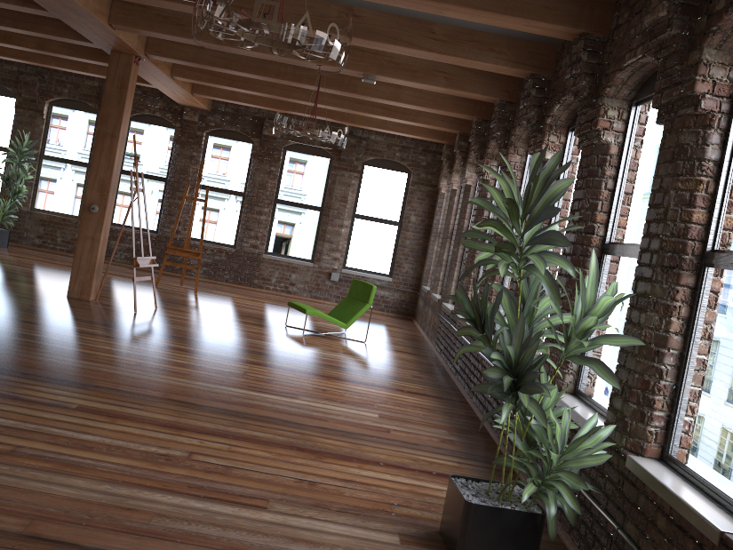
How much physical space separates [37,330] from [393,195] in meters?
8.37

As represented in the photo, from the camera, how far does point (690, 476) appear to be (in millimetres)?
3564

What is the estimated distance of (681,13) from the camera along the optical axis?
387 cm

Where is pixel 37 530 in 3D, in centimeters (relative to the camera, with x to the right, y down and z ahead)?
(-141, 110, 341)

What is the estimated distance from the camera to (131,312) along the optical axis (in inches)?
375

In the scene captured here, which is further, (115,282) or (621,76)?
(115,282)

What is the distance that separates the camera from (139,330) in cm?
847

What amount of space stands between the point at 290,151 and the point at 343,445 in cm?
979

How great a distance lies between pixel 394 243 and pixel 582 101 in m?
9.32

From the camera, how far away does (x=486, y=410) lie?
7198 mm

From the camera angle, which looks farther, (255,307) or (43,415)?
(255,307)

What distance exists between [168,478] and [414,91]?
21.5ft

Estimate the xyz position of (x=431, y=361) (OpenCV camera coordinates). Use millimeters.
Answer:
(832, 1105, 10164)

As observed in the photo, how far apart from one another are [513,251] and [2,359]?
4.32 meters

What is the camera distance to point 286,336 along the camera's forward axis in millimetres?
9935

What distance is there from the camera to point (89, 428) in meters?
4.89

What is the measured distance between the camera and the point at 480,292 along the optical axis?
8.57m

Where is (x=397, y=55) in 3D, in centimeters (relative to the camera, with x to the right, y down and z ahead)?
(33, -230, 818)

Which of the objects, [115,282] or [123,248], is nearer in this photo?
[115,282]

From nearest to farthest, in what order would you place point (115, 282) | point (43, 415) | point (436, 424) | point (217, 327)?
point (43, 415) < point (436, 424) < point (217, 327) < point (115, 282)

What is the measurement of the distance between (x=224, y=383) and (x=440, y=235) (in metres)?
7.93

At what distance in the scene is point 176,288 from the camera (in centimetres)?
1266

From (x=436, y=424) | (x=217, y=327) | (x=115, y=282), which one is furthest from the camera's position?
(x=115, y=282)
